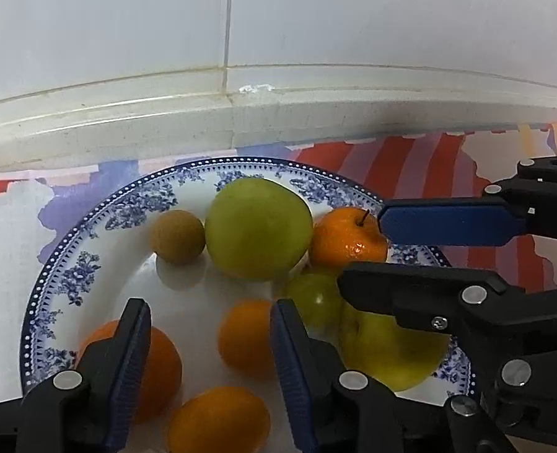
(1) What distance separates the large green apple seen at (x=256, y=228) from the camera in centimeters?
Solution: 15.9 cm.
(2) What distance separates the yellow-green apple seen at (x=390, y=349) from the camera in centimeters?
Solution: 13.4 cm.
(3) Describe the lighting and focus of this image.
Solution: The lighting is soft and somewhat dim on the fruit, and the picture is slightly soft but clear enough to make things out.
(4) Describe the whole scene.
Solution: A white plate with a blue floral rim holds several round fruits in green, orange and brown. It sits on a colorful patterned surface in front of a pale wall with a ledge. Black gripper parts reach into view from the bottom and right.
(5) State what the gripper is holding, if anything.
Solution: Nothing clearly in its grasp
